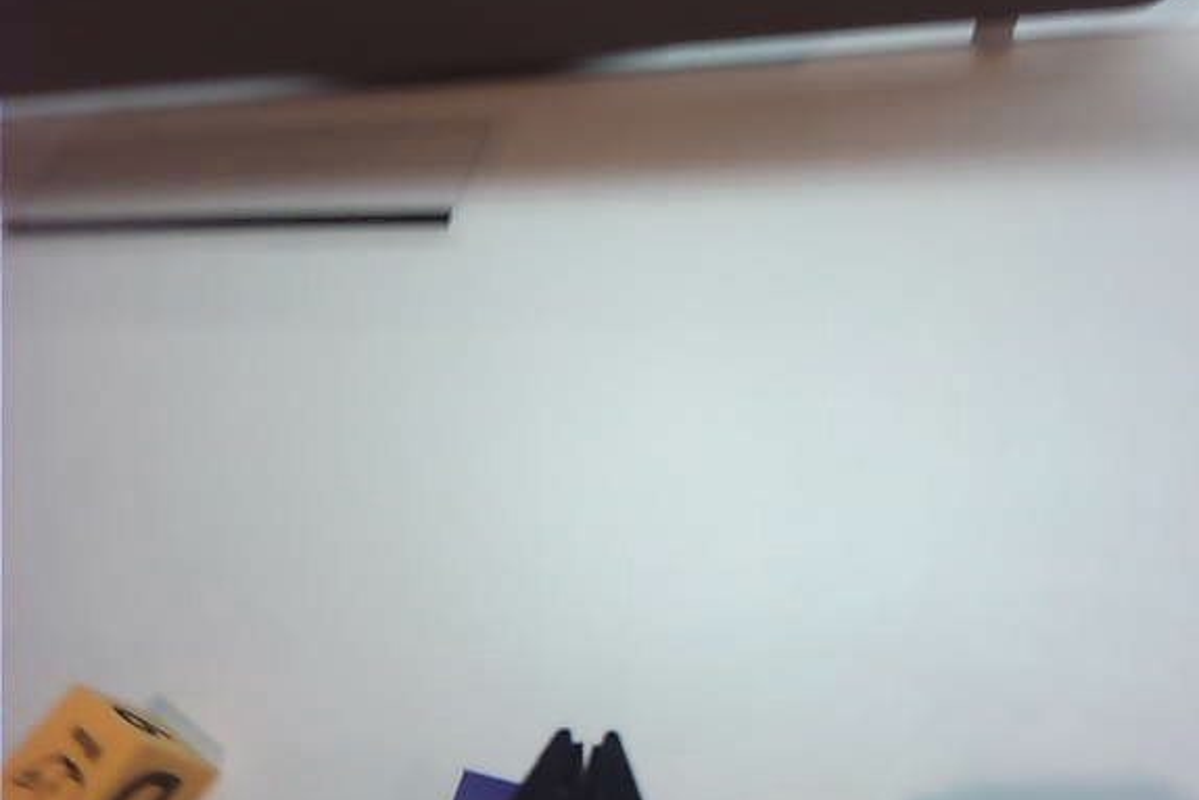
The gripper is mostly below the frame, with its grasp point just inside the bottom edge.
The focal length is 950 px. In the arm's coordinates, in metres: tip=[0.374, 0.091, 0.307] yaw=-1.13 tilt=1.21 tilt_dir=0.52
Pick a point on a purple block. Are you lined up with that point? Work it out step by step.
Purple block: pixel (481, 794)
Where the gripper would land if lowered vertically: below the image
Error right in the image ≈ -0.111 m
Error up in the image ≈ 0.065 m
Image right, in the arm's axes = (cos(yaw), sin(yaw)) = (cos(-1.13), sin(-1.13)) = (0.427, -0.904)
Image up, in the arm's axes = (-sin(yaw), cos(yaw)) = (0.904, 0.427)
Move = error right × image right + error up × image up = -0.111 × (0.427, -0.904) + 0.065 × (0.904, 0.427) = (0.011, 0.128) m
New position = tip + move = (0.374, 0.091) + (0.011, 0.128) = (0.385, 0.219) m
Distance to move = √(0.011² + 0.128²) = 0.128 m
Lined up (within 0.02 m)? 0.128 ≥ 0.02, so no
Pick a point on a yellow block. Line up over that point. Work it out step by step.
Yellow block: pixel (105, 782)
Where the gripper would land if lowered vertically: below the image
Error right in the image ≈ -0.266 m
Error up in the image ≈ 0.074 m
Image right, in the arm's axes = (cos(yaw), sin(yaw)) = (cos(-1.13), sin(-1.13)) = (0.427, -0.904)
Image up, in the arm's axes = (-sin(yaw), cos(yaw)) = (0.904, 0.427)
Move = error right × image right + error up × image up = -0.266 × (0.427, -0.904) + 0.074 × (0.904, 0.427) = (-0.047, 0.272) m
New position = tip + move = (0.374, 0.091) + (-0.047, 0.272) = (0.327, 0.363) m
Distance to move = √((-0.047)² + 0.272²) = 0.276 m
Lined up before the move (within 0.02 m)? 0.276 ≥ 0.02, so no
